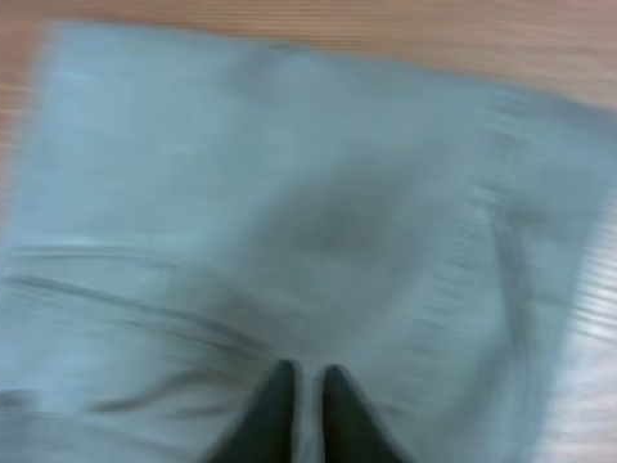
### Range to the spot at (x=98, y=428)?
Depth: 220 mm.

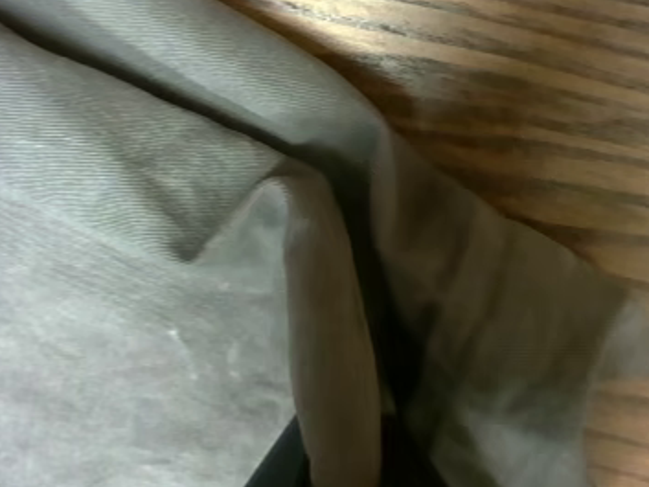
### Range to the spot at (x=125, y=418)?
Depth: 143 mm.

